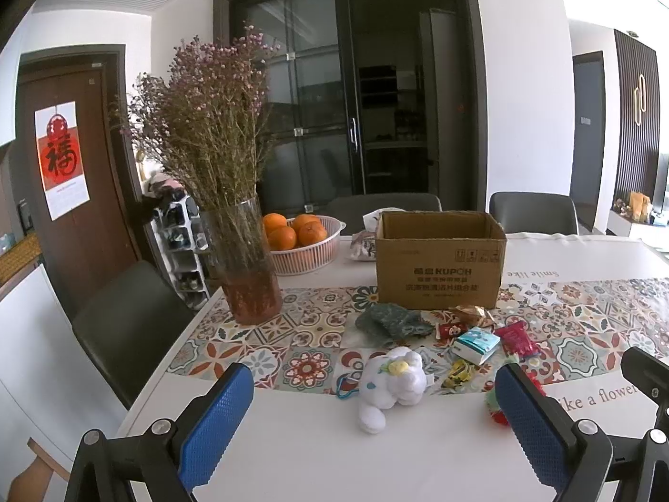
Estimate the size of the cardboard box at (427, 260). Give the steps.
Real span ~ 22.8 cm
Edges: (376, 261), (503, 259)
Apparent span = sqrt((503 - 376)**2 + (261 - 259)**2) = 127 px
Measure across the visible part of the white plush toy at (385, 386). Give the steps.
Real span ~ 10.5 cm
Edges: (358, 408), (421, 359)
Apparent span = sqrt((421 - 358)**2 + (408 - 359)**2) = 80 px
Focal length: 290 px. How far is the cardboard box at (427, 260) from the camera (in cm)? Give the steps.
Depth = focal length * real span / apparent span = 290 * 22.8 / 127 = 52.1 cm
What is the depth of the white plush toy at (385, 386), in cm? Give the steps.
Depth = focal length * real span / apparent span = 290 * 10.5 / 80 = 38.1 cm
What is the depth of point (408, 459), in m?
0.312
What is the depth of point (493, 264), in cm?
49.0
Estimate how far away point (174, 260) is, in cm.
176.0
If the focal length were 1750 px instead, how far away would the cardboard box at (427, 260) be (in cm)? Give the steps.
Depth = focal length * real span / apparent span = 1750 * 22.8 / 127 = 314.2 cm
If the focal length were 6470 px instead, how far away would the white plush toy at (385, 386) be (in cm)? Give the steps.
Depth = focal length * real span / apparent span = 6470 * 10.5 / 80 = 849.2 cm
